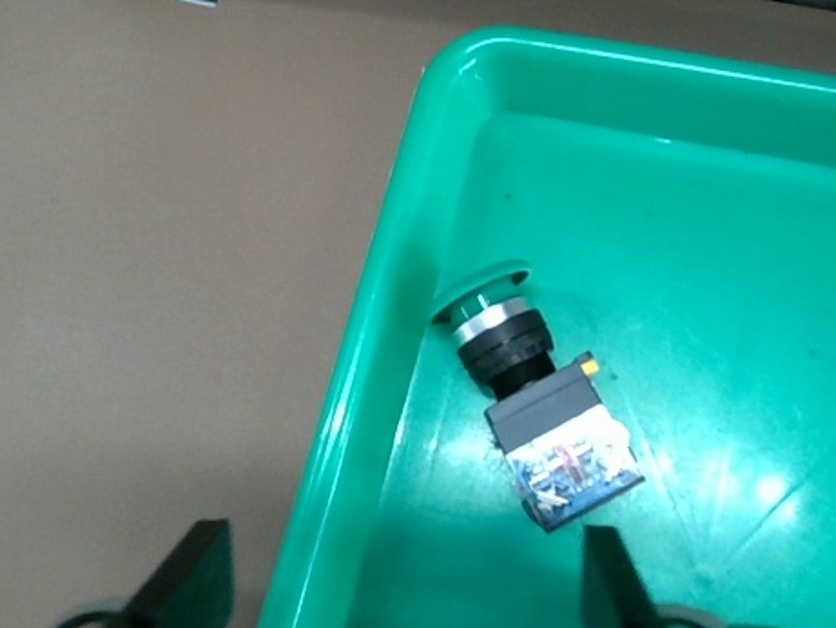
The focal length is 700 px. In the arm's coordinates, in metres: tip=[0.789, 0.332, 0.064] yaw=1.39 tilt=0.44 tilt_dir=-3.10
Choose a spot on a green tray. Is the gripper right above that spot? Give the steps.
Green tray: at (786, 256)
Going straight down, the gripper lands at: (444, 543)
Error right in the picture ≈ 0.119 m
Error up in the picture ≈ 0.092 m
Picture right, in the arm's axes = (cos(yaw), sin(yaw)) = (cos(1.39), sin(1.39)) = (0.180, 0.984)
Picture up, in the arm's axes = (-sin(yaw), cos(yaw)) = (-0.984, 0.180)
Move = error right × picture right + error up × picture up = 0.119 × (0.180, 0.984) + 0.092 × (-0.984, 0.180) = (-0.069, 0.134) m
Target = tip + move = (0.789, 0.332) + (-0.069, 0.134) = (0.720, 0.466) m
Distance to move = √((-0.069)² + 0.134²) = 0.151 m
Lined up (within 0.02 m)? 0.151 ≥ 0.02, so no
